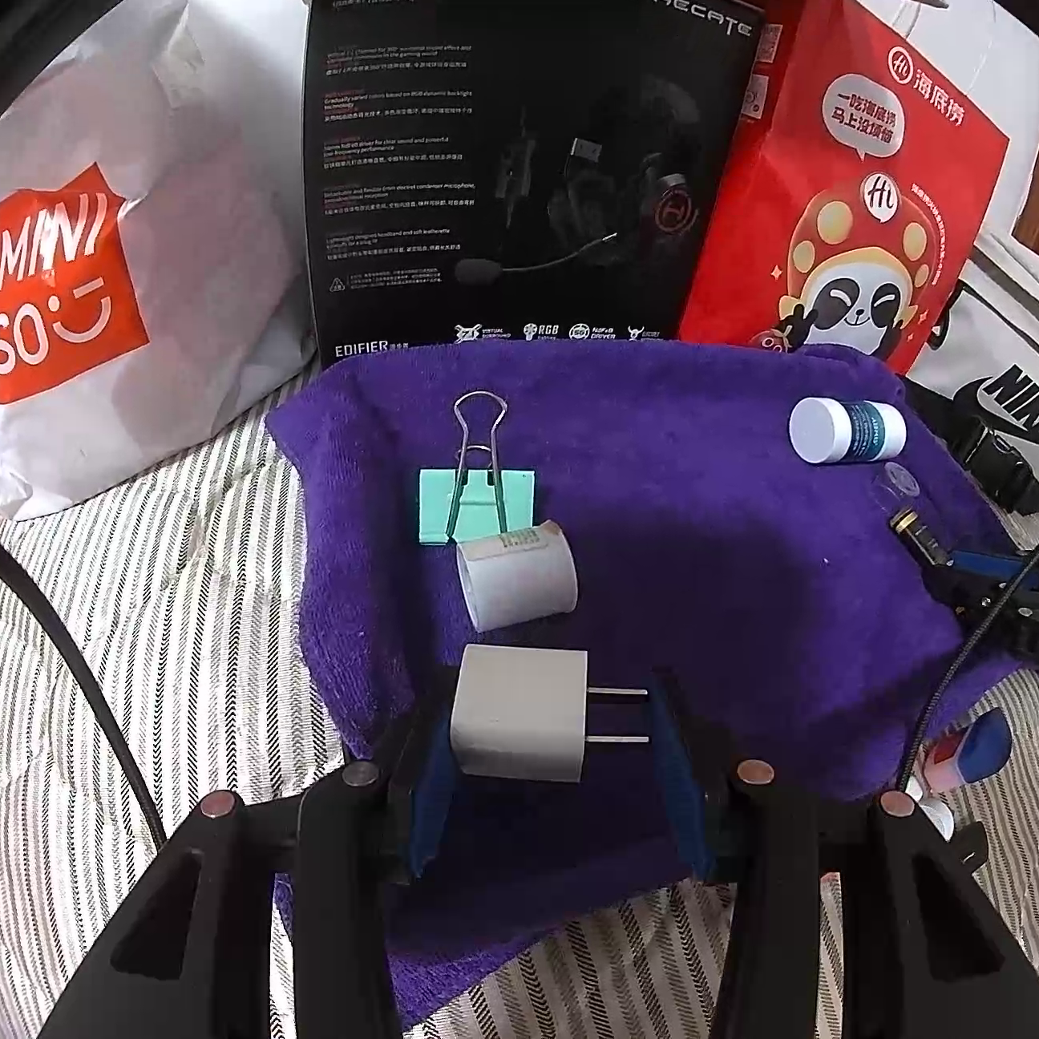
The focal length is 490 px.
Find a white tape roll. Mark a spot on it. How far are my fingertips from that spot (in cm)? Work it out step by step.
Where the fingertips would meet: pixel (554, 681), depth ≈ 13.1 cm
White tape roll: pixel (518, 575), depth ≈ 14.1 cm
Ahead = object depth - fingertip depth = 14.1 - 13.1 = 1.0 cm
Right of the fingertips ≈ -1.0 cm
Down from the fingertips ≈ -2.9 cm
Total distance = √(ahead² + right² + down²) = √(1.0² + (-1.0)² + (-2.9)²) = 3.2 cm
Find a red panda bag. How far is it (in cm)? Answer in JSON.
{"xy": [860, 206], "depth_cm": 19.4}
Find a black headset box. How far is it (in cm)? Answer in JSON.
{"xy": [515, 173], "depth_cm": 17.5}
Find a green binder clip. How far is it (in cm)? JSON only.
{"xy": [476, 501], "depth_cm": 17.0}
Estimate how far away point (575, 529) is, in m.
0.188
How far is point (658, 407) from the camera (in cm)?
23.5
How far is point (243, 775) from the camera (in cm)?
11.9
